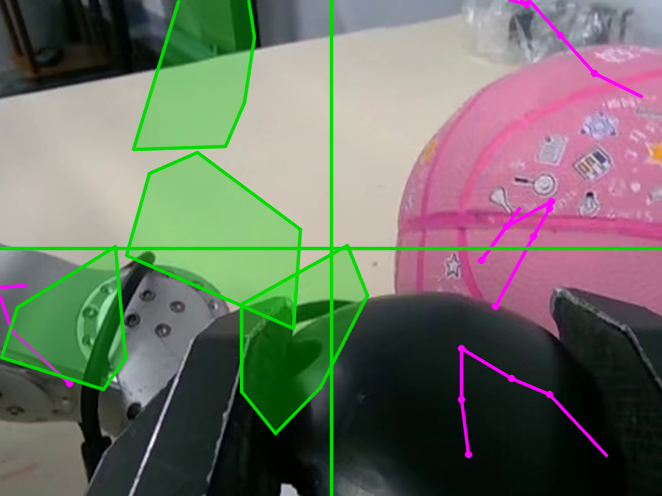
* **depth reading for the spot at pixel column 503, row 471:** 7 cm
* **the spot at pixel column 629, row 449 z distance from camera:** 7 cm
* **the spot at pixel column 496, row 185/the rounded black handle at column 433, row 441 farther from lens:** the spot at pixel column 496, row 185
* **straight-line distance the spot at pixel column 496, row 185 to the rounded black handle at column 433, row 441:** 16 cm
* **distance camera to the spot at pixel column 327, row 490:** 7 cm
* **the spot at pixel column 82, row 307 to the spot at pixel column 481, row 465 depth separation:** 18 cm
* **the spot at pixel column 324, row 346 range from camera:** 8 cm
